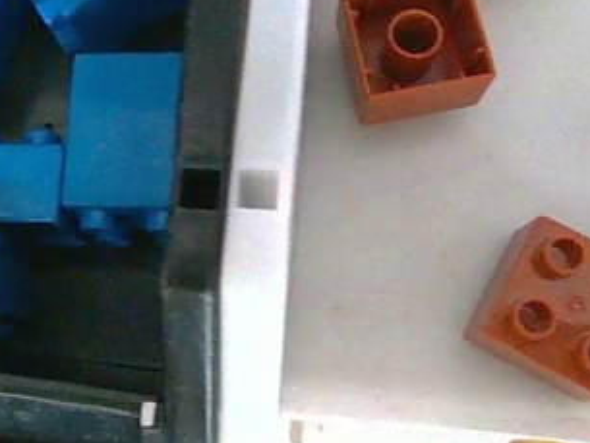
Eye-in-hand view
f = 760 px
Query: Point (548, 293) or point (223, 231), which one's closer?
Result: point (223, 231)
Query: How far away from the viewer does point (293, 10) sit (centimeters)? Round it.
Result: 13
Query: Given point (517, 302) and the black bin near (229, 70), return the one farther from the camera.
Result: point (517, 302)
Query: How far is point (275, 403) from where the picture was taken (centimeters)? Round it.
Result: 14
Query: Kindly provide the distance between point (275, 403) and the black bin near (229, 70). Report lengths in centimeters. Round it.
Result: 6
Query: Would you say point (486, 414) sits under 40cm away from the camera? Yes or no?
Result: yes
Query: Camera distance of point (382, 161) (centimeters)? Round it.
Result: 21
